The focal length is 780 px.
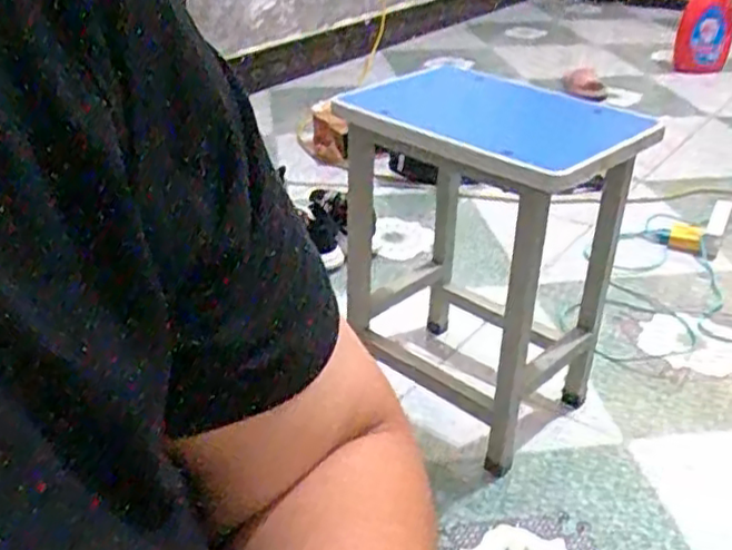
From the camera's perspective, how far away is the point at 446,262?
1.22m

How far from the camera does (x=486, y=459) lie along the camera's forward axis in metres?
1.02

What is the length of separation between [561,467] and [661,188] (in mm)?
844

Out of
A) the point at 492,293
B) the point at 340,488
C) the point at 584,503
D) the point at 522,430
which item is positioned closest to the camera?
the point at 340,488

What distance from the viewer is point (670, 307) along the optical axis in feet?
4.43

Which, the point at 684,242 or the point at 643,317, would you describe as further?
the point at 684,242

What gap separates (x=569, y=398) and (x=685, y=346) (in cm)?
27.3

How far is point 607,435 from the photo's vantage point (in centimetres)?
106.6

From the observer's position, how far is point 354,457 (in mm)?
290

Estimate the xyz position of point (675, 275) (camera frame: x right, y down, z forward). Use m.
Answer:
(0.578, 0.001, 1.447)

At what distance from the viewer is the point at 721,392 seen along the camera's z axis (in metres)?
1.17

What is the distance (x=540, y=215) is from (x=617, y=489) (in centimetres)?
38.7

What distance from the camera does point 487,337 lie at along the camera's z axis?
1.20m

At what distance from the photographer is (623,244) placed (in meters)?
1.62

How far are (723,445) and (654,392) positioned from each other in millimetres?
172

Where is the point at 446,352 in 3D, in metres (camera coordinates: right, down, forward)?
(0.133, 0.127, 1.279)

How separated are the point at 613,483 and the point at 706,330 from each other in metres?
0.46

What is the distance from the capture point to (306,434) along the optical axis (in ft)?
0.92

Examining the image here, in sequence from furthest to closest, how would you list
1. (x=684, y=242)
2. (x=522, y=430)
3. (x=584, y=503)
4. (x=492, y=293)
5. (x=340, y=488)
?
1. (x=684, y=242)
2. (x=492, y=293)
3. (x=522, y=430)
4. (x=584, y=503)
5. (x=340, y=488)

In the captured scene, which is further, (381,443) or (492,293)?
(492,293)

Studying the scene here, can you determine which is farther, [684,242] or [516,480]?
[684,242]

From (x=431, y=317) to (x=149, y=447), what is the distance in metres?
1.02

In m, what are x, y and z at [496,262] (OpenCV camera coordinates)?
(0.258, -0.025, 1.533)
